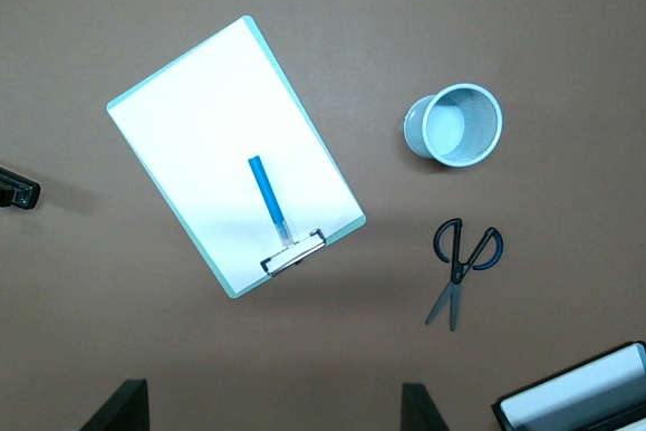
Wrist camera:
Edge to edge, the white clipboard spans 8.7 in.
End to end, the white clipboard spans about 12.2 in.
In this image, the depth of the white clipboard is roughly 22.5 in.
